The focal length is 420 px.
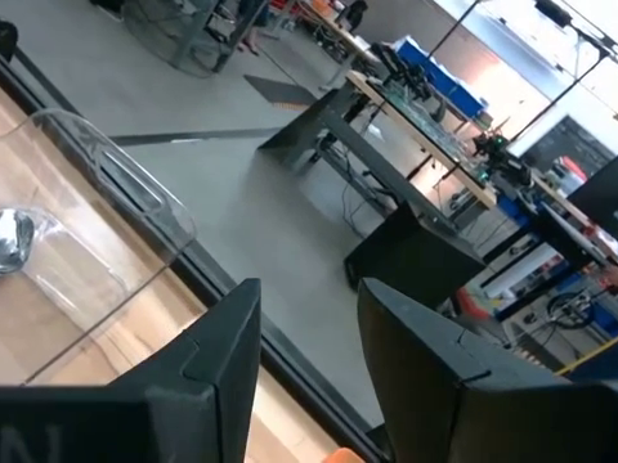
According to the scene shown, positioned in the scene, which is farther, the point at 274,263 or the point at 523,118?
the point at 523,118

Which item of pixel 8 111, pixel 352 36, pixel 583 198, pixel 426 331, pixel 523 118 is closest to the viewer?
pixel 426 331

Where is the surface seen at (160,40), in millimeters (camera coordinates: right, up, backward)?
(-1183, 1519, -3223)

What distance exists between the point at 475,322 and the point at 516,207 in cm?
88.2

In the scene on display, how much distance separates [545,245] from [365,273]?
1.773 m

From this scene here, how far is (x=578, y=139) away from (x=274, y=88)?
9.803ft

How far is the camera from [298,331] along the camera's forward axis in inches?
76.46

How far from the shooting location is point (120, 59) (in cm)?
262.7

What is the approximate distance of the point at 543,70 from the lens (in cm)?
420.5

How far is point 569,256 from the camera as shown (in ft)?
9.851

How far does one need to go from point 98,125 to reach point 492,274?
315.2 centimetres

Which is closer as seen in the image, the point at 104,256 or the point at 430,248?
the point at 104,256

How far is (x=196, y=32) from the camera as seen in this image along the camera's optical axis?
10.113 ft

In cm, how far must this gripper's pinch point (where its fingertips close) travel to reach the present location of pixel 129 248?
38.3

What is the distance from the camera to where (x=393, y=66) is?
3.033 metres

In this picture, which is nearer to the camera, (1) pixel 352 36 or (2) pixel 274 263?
(2) pixel 274 263

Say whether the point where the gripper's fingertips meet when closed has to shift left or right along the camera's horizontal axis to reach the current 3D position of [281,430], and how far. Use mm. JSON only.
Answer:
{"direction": "left", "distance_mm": 30}

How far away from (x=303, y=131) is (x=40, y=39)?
173.0cm

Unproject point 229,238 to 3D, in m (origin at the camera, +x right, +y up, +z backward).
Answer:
(-0.400, -0.035, -2.084)

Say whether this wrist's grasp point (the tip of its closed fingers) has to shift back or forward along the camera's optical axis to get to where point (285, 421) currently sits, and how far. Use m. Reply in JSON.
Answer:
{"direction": "forward", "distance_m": 0.308}

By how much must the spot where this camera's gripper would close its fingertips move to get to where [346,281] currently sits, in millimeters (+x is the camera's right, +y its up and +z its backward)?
(220, -281, -2446)

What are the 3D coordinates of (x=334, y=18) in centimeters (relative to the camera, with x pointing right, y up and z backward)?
(31.0, 269.1, -527.7)

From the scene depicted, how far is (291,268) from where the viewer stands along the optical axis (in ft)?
7.415

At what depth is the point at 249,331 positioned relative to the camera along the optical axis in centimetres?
7.9

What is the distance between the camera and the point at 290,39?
223.11 inches

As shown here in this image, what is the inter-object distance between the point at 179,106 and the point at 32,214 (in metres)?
2.530

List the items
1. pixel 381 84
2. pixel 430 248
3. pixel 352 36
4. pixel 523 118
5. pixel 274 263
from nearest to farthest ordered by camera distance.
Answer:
pixel 274 263 < pixel 430 248 < pixel 381 84 < pixel 523 118 < pixel 352 36
